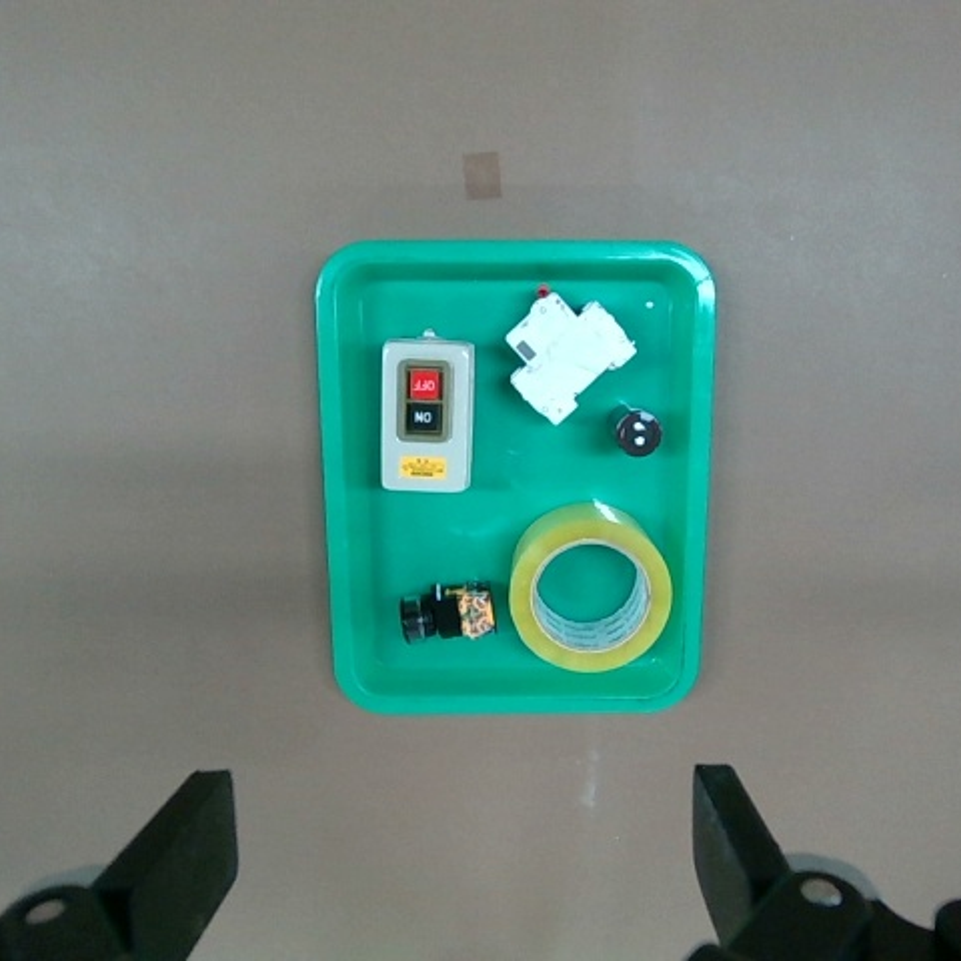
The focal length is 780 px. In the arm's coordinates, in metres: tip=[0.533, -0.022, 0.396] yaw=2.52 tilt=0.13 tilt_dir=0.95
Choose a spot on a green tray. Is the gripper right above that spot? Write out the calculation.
Green tray: at (371, 579)
Spot straight below the gripper: (501, 456)
Error right in the image ≈ -0.098 m
Error up in the image ≈ -0.088 m
Image right, in the arm's axes = (cos(yaw), sin(yaw)) = (cos(2.52), sin(2.52)) = (-0.813, 0.582)
Image up, in the arm's axes = (-sin(yaw), cos(yaw)) = (-0.582, -0.813)
Move = error right × image right + error up × image up = -0.098 × (-0.813, 0.582) + (-0.088) × (-0.582, -0.813) = (0.131, 0.015) m
New position = tip + move = (0.533, -0.022) + (0.131, 0.015) = (0.664, -0.007) m
Length of the move = √(0.131² + 0.015²) = 0.132 m
Lined up (within 0.02 m)? 0.132 ≥ 0.02, so no
